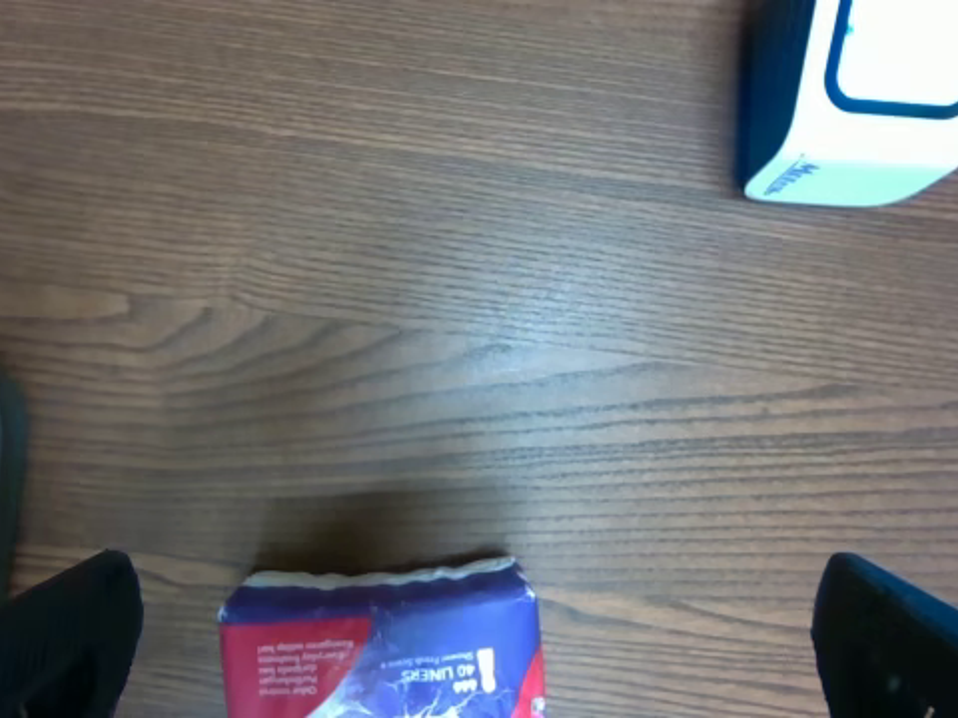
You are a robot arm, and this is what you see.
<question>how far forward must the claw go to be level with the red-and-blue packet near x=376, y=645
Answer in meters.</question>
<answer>0.105</answer>
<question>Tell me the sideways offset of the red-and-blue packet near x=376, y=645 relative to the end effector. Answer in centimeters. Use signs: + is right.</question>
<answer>-3.4</answer>
